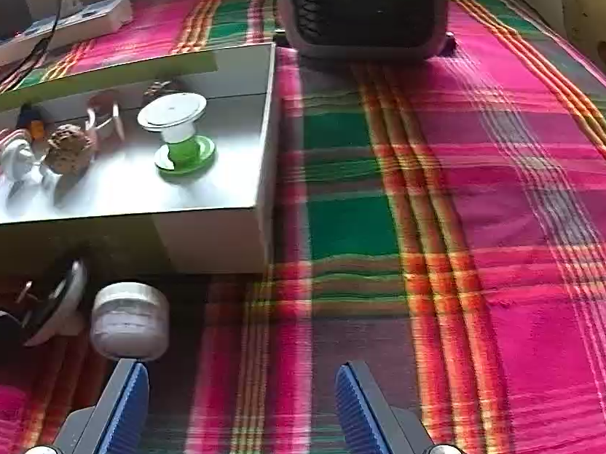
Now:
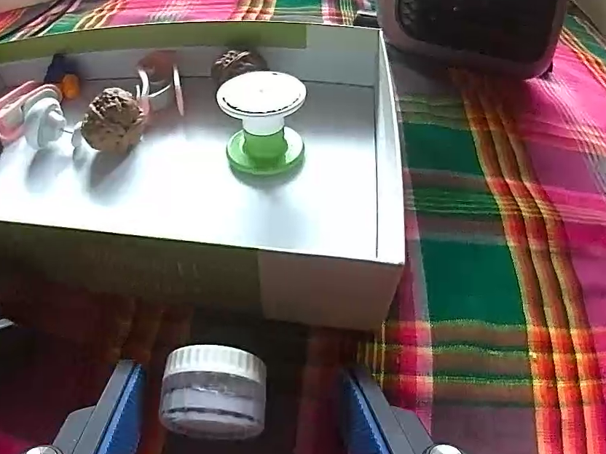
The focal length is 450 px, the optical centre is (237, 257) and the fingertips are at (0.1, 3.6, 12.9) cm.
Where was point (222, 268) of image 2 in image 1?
[136, 237]
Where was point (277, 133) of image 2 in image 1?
[189, 139]
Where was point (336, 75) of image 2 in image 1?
[242, 88]
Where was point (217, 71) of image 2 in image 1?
[146, 100]
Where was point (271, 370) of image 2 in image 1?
[175, 304]
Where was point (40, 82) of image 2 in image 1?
[12, 129]
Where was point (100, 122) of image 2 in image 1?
[57, 152]
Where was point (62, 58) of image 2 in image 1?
[28, 107]
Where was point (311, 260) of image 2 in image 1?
[190, 214]
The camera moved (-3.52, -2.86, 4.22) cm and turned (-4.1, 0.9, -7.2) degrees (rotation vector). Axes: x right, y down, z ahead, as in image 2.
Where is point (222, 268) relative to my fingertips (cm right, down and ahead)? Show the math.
Match in image 1: (136, 237)
Lens distortion: small
Corrected for the turn = (136, 237) rotated by (4.1, -0.9, 7.2) degrees = (133, 191)
Shift in x = 133 − 222 = -89 px
Pixels from centre = 133 − 237 = -104 px
Depth = (focal length × move right − pixels from centre × move ahead) / shift = (450 × (-3.52) − (-104) × 4.22) / (-89) = (-1584 − (-438.88)) / (-89) = -1145.12 / (-89) = 12.9 cm
Right of the camera = (x − centre x) × depth / focal length = (222 − 237) × 12.9 / 450 = -0.4 cm
Down from the camera = (y − centre y) × depth / focal length = (268 − 257) × 12.9 / 450 = 0.3 cm
Offset = (right, down, depth) − fingertips = (-0.4, 0.3, 12.9) − (0.1, 3.6, 12.9) = (-0.5, -3.3, 0.0) cm
Between the fingers? no
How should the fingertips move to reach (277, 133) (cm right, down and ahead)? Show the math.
Match in image 1: (189, 139)
Lens distortion: small
Corrected for the turn = (189, 139) rotated by (4.1, -0.9, 7.2) degrees = (198, 98)
Shift in x = 198 − 277 = -79 px
Pixels from centre = 198 − 237 = -39 px
Depth = (focal length × move right − pixels from centre × move ahead) / shift = (450 × (-3.52) − (-39) × 4.22) / (-79) = (-1584 − (-164.58)) / (-79) = -1419.42 / (-79) = 18.0 cm
Right of the camera = (x − centre x) × depth / focal length = (277 − 237) × 18.0 / 450 = 1.6 cm
Down from the camera = (y − centre y) × depth / focal length = (133 − 257) × 18.0 / 450 = -5.0 cm
Offset = (right, down, depth) − fingertips = (1.6, -5.0, 18.0) − (0.1, 3.6, 12.9) = (1.5, -8.6, 5.1) cm
Between the fingers? no
